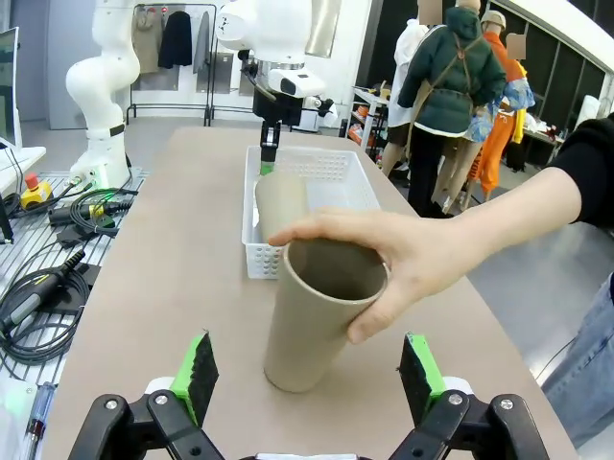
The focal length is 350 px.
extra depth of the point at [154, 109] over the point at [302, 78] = 3.05m
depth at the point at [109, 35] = 0.66m
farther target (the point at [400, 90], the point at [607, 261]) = The point at [607, 261]
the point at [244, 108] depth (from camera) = 3.69m
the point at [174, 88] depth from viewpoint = 3.47m
